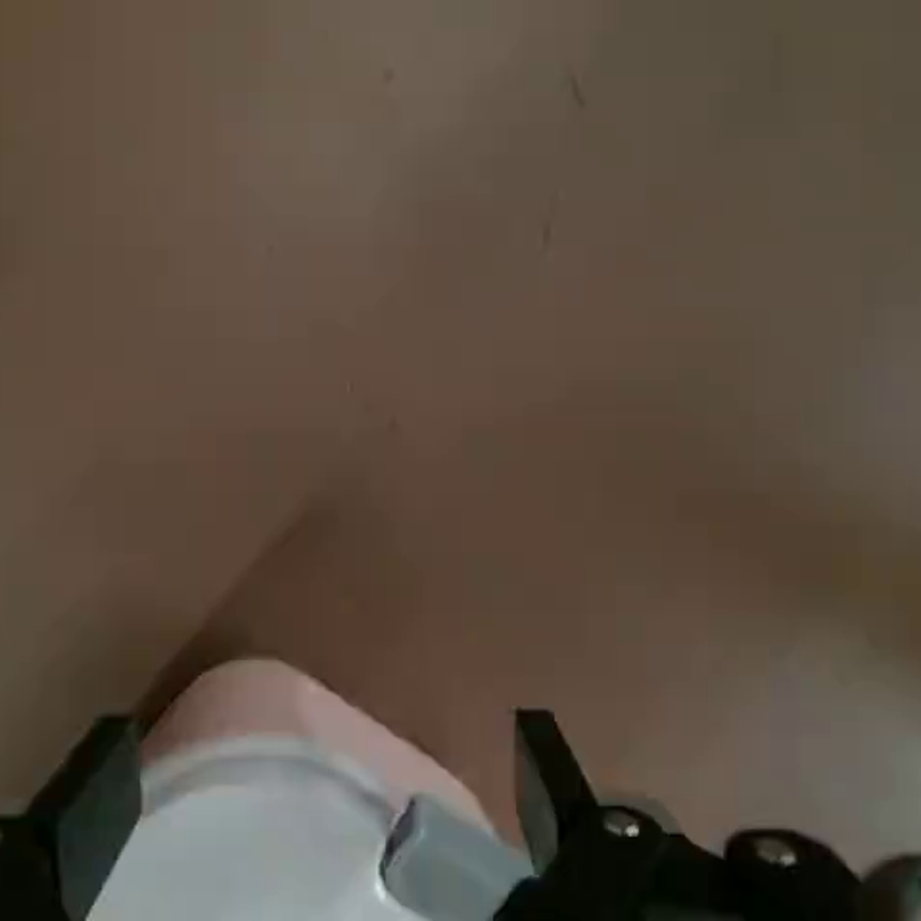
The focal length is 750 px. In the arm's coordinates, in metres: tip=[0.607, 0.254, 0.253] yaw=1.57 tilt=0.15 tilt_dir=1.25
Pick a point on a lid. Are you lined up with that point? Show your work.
Lid: pixel (265, 829)
Spot straight below the gripper: (294, 494)
Gap right in the picture ≈ -0.018 m
Gap up in the picture ≈ -0.088 m
Picture right, in the arm's axes = (cos(yaw), sin(yaw)) = (cos(1.57), sin(1.57)) = (0.001, 1.000)
Picture up, in the arm's axes = (-sin(yaw), cos(yaw)) = (-1.000, 0.001)
Move = gap right × picture right + gap up × picture up = -0.018 × (0.001, 1.000) + (-0.088) × (-1.000, 0.001) = (0.088, -0.018) m
Target = tip + move = (0.607, 0.254) + (0.088, -0.018) = (0.695, 0.236) m
Distance to move = √(0.088² + (-0.018)²) = 0.090 m
Lined up (within 0.02 m)? 0.090 ≥ 0.02, so no
